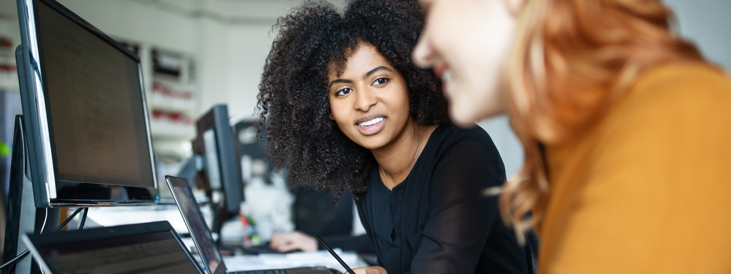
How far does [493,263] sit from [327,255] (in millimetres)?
652

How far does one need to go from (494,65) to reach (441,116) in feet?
2.30

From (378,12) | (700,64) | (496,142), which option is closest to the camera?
(700,64)

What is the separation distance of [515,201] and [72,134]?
0.67 meters

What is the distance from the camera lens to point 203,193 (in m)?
2.34

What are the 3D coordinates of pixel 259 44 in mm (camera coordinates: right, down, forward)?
(-1273, -1110, 5430)

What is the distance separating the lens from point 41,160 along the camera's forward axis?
62 centimetres

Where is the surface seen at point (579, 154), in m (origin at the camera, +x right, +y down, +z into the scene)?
(0.19, 0.02, 0.40)

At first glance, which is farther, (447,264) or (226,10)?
(226,10)

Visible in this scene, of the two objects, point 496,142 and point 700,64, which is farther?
point 496,142

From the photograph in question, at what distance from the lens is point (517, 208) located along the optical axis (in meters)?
0.51

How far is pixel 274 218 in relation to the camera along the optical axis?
3258mm

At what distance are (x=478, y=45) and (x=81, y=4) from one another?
4612 millimetres

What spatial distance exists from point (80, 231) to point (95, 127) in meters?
0.30

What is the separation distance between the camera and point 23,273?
2.33 ft

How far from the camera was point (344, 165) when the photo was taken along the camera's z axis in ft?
4.27

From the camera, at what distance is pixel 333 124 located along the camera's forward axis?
128 centimetres

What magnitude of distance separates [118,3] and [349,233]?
3.47m

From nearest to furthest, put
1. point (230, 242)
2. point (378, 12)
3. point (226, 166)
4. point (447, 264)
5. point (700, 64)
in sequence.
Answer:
point (700, 64)
point (447, 264)
point (378, 12)
point (226, 166)
point (230, 242)

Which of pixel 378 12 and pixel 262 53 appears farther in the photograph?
pixel 262 53

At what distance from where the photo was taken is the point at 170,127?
4820 millimetres

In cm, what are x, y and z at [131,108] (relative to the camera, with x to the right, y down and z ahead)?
(-50, -6, 96)

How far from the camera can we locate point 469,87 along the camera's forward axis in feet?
1.47
